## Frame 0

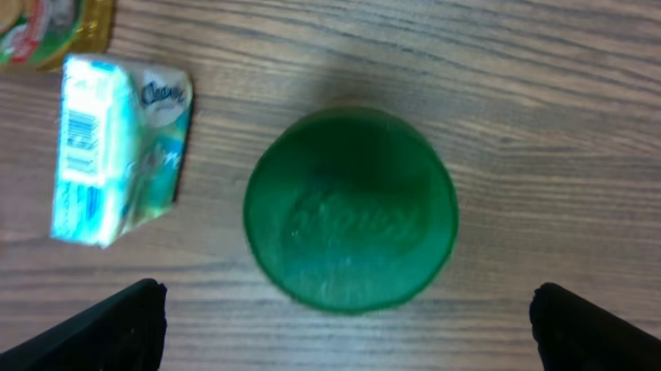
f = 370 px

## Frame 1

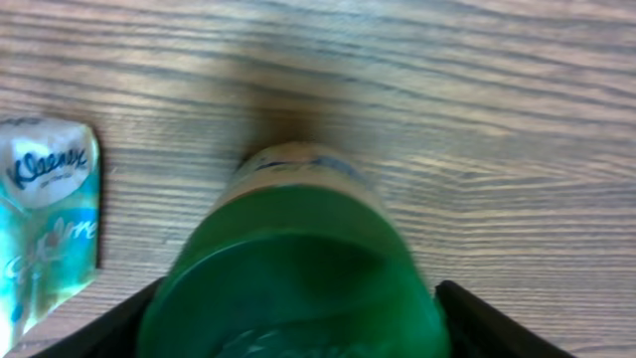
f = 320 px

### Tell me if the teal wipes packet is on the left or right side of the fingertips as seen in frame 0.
left

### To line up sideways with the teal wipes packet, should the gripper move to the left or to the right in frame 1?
left

